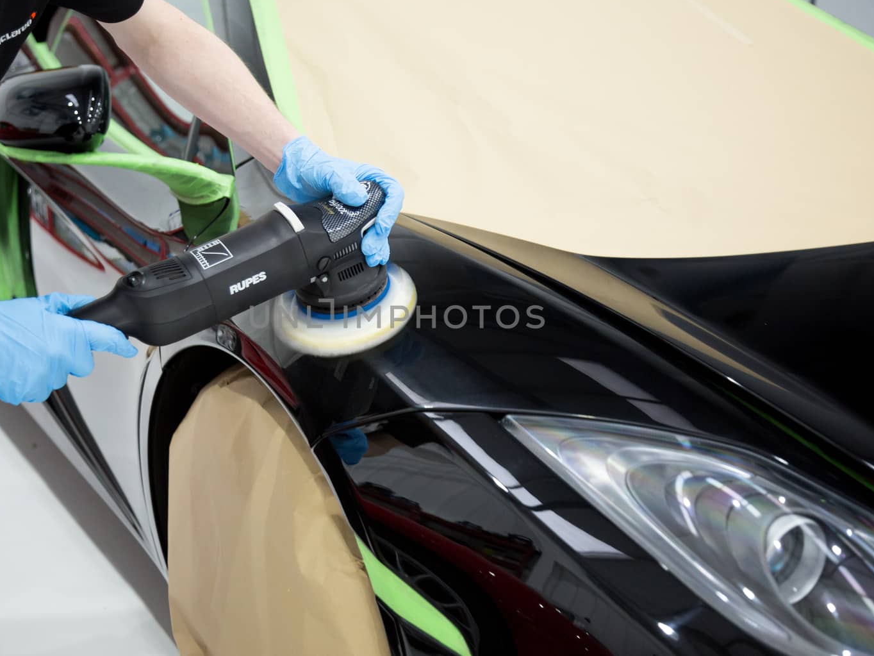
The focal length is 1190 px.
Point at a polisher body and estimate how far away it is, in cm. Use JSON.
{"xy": [249, 274], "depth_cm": 135.2}
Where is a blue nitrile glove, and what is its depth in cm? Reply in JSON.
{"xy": [20, 344], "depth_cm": 138.0}
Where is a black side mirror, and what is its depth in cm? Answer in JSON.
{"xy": [51, 109], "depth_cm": 161.8}
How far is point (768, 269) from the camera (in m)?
1.561
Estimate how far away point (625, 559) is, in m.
1.139
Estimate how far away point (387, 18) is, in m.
2.167
